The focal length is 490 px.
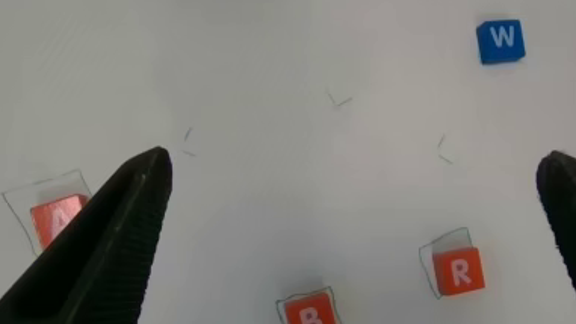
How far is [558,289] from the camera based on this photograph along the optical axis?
0.359m

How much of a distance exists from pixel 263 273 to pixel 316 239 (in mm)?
43

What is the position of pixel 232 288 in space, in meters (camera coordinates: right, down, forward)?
(-0.037, 0.085, 0.327)

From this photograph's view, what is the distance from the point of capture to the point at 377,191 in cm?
35.0

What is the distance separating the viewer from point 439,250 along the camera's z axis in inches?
13.80

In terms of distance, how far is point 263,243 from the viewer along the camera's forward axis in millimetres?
334

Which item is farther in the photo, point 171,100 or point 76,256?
point 171,100

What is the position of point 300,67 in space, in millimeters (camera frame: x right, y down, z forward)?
(9, -68, 355)

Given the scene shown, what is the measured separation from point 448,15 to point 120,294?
353mm

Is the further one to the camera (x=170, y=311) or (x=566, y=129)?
(x=566, y=129)

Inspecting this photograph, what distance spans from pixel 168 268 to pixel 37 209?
0.286 feet

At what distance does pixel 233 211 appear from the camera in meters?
0.335

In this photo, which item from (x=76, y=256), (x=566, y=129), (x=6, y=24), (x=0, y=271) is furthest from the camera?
(x=566, y=129)

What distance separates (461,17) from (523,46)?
0.052 meters

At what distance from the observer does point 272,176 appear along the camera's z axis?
13.44 inches

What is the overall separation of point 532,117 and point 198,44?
0.260 meters

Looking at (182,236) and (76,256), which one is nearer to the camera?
(76,256)

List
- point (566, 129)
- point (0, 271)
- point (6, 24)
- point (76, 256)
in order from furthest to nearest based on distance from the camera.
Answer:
point (566, 129) > point (6, 24) > point (0, 271) > point (76, 256)

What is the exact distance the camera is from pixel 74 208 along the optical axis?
30.8 cm

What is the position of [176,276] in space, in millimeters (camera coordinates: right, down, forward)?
(-73, 76, 323)

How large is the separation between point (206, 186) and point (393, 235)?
0.449ft

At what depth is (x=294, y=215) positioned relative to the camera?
340 millimetres

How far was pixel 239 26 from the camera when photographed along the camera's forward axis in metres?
0.353
